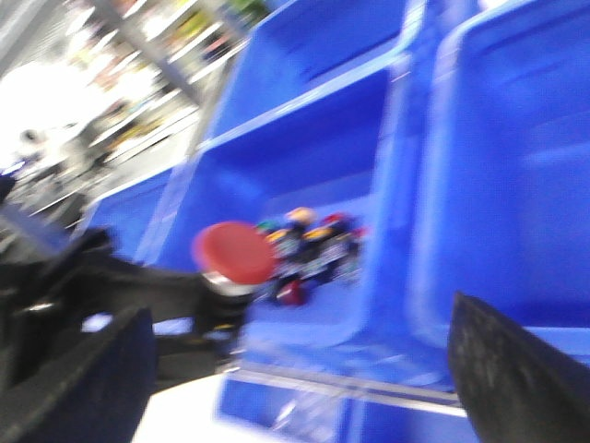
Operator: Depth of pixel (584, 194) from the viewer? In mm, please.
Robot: It's roughly 448 mm from the lens.
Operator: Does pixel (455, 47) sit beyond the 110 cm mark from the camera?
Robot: no
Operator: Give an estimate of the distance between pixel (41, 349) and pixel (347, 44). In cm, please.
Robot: It comes to 82.4 cm.
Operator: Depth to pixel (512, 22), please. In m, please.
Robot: 0.424 m from the camera.
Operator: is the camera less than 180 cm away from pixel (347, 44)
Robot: yes
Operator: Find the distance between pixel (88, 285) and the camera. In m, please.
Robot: Estimated at 0.239 m.
